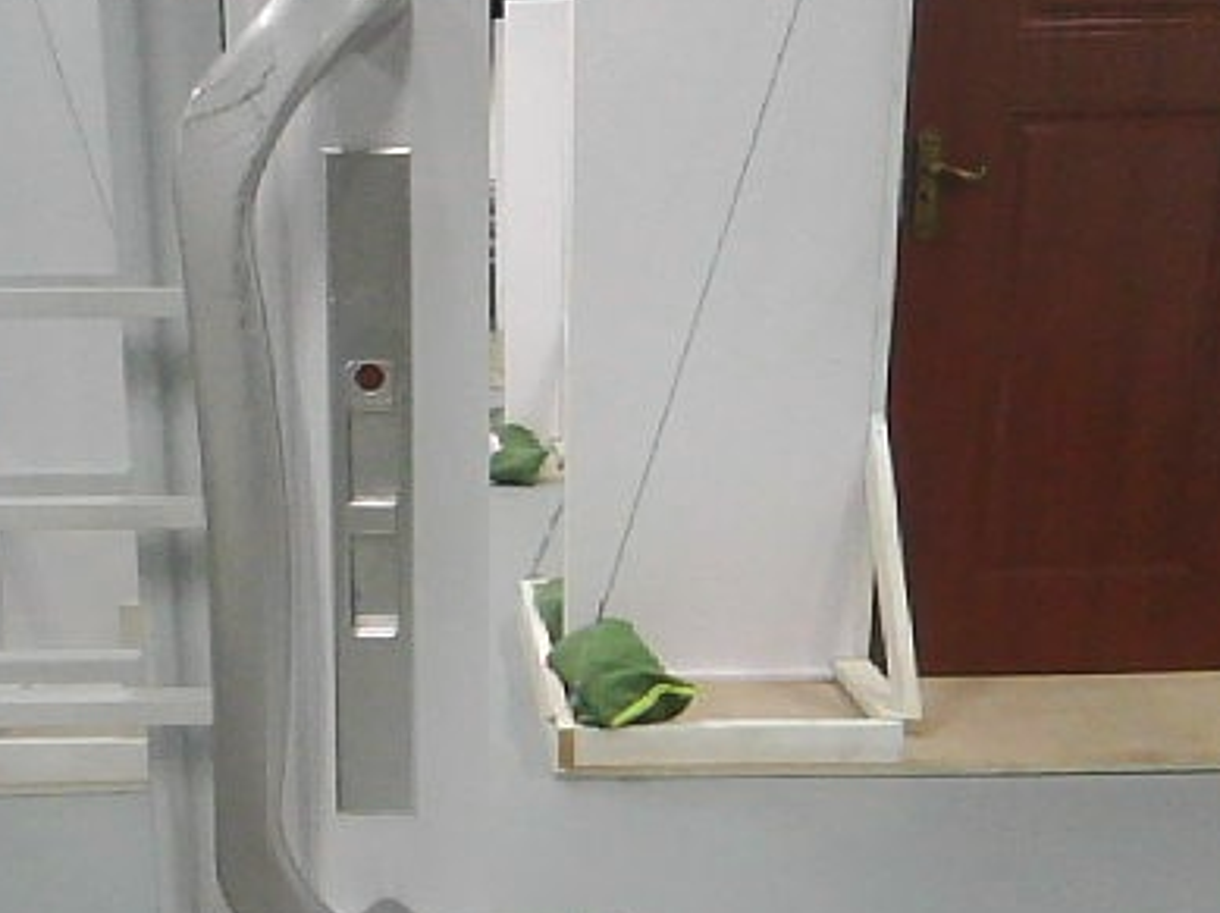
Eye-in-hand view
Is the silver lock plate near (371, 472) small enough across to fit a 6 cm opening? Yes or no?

yes

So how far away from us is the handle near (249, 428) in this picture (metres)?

0.463 m

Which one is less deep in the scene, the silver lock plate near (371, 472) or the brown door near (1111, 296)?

the silver lock plate

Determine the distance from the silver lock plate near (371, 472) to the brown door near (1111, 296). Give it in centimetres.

291.2 cm

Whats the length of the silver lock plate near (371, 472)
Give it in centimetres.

20.9 cm

